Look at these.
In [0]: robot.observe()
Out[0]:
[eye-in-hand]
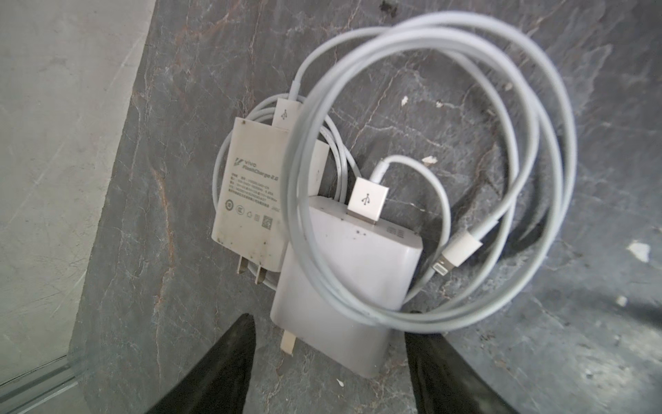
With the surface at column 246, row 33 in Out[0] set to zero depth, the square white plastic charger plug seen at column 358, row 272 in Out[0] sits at -5.6 cm.
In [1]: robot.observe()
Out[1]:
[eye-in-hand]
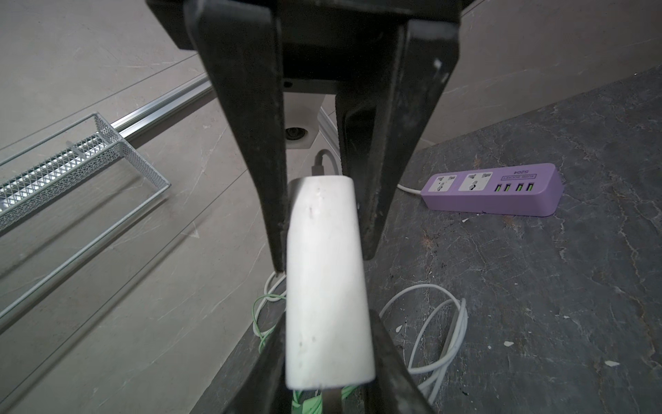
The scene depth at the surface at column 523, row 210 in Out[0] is 8.6 cm.
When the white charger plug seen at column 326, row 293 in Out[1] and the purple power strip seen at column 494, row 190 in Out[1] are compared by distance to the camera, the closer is the white charger plug.
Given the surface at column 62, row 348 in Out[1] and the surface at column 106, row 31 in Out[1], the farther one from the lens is the surface at column 106, row 31 in Out[1].
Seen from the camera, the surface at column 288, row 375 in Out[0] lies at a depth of 14.3 cm.
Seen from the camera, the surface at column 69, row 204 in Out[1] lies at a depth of 38.3 cm.
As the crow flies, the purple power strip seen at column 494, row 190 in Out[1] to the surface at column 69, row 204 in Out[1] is 63.9 cm.
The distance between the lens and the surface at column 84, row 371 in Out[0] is 29.6 cm.
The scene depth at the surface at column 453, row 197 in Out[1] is 32.6 cm.
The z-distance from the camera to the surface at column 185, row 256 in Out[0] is 18.1 cm.
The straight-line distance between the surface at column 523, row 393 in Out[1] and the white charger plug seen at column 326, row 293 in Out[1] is 20.4 cm.
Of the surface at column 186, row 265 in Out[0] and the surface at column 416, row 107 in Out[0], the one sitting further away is the surface at column 186, row 265 in Out[0].
